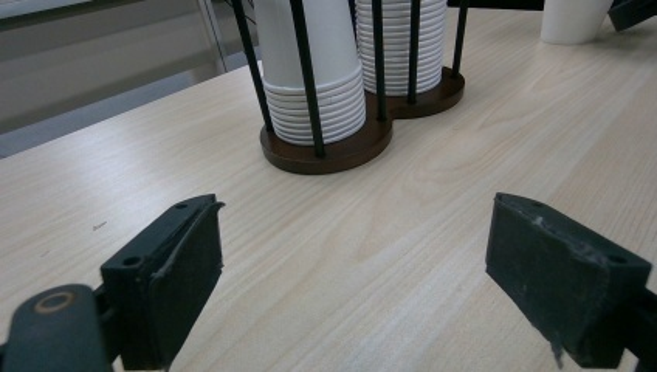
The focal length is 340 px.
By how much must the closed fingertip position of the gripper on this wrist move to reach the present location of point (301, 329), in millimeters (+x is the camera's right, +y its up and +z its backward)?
(-22, -55, -34)

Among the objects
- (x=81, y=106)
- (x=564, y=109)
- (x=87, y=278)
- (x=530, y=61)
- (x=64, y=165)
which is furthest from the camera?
(x=81, y=106)

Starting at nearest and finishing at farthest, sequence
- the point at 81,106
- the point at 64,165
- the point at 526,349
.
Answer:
the point at 526,349
the point at 64,165
the point at 81,106

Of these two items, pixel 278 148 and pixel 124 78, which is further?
pixel 124 78

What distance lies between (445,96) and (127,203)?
0.259 meters

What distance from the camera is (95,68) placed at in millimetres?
1162

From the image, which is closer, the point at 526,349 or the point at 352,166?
the point at 526,349

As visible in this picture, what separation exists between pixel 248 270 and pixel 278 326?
0.123ft

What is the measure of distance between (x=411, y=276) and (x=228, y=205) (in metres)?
0.125

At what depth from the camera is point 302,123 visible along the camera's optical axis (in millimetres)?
234

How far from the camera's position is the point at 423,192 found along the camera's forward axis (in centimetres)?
20.7

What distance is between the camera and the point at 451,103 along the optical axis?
0.284 meters

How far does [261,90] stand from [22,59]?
1250 millimetres

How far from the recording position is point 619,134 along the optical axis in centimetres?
22.9

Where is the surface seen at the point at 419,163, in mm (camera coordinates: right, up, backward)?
(62, 16, -231)

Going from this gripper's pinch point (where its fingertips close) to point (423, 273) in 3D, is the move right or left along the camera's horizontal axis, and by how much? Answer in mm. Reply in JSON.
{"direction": "right", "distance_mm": 36}

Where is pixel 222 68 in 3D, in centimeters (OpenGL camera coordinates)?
(-43.7, 48.2, -137.5)

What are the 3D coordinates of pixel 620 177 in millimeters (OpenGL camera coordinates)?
(172, 5, -197)

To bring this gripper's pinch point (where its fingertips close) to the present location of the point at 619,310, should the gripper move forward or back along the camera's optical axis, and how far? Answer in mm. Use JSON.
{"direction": "back", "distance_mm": 55}

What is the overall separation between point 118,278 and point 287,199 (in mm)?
158

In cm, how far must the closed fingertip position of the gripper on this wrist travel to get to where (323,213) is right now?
9.2

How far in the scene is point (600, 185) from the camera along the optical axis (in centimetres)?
19.4

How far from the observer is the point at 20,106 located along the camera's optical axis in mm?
1089

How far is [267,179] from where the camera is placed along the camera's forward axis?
239 millimetres

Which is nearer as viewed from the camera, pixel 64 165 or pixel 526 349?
pixel 526 349

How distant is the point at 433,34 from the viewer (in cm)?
26.6

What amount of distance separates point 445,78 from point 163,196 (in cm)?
25.8
